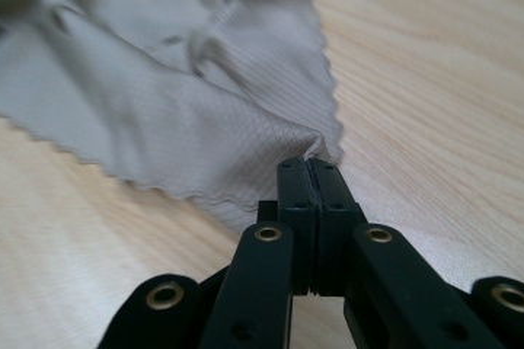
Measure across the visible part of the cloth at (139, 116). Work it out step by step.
Real span ≈ 15.3 cm
Endpoints: (5, 116), (335, 116)
Apparent span = 335 - 5 = 330 px
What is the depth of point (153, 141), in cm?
12.7
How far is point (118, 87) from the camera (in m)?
0.141
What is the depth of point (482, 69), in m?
0.163
